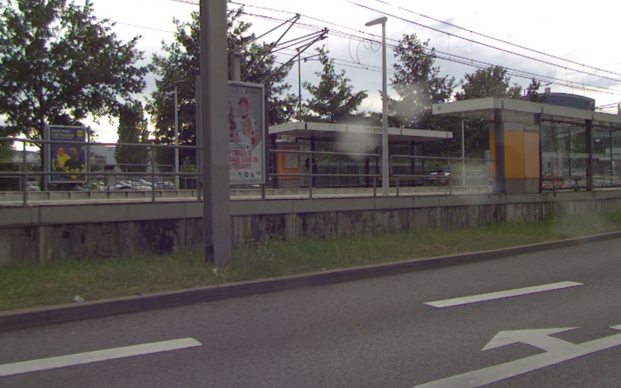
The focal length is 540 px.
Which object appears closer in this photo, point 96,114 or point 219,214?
point 219,214

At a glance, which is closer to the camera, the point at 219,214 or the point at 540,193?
the point at 219,214

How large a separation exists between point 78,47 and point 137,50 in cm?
434

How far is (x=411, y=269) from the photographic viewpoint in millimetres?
8598

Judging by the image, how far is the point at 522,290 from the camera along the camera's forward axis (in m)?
7.36

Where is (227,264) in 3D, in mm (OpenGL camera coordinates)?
(-1170, -939, -7505)

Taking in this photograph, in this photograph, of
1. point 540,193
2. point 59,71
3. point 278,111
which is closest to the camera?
point 540,193

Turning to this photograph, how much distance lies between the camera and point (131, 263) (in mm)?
6951

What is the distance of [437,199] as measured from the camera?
1399 centimetres

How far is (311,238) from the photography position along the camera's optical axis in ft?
32.3

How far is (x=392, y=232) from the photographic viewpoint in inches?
459

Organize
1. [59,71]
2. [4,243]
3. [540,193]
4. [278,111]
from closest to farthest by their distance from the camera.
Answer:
[4,243] < [540,193] < [59,71] < [278,111]

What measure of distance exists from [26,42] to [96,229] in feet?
91.4

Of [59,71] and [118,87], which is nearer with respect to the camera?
[59,71]

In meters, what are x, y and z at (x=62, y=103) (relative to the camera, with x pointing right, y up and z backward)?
(-14.36, 5.03, -30.06)

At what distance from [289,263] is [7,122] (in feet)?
95.3

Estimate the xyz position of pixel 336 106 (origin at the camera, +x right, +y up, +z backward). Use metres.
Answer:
(1.92, 6.49, -41.82)

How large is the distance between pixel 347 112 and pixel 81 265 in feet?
133

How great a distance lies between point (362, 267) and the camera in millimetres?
8220

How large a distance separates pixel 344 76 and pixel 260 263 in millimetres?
40338

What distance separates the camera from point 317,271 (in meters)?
7.59

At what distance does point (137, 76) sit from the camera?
31438 mm

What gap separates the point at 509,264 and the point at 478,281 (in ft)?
5.97
